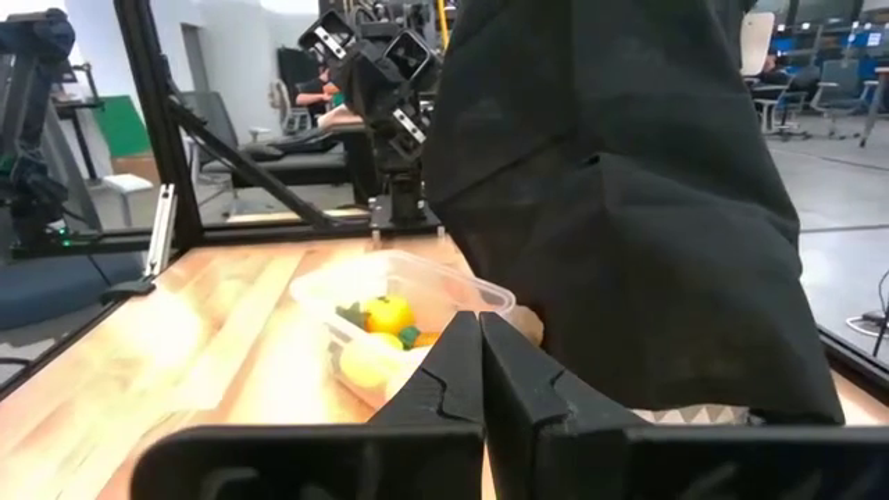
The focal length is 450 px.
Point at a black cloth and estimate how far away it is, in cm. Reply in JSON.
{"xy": [606, 192], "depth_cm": 28.4}
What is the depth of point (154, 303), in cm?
56.7
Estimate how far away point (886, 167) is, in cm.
363.8
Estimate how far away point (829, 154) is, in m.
4.182
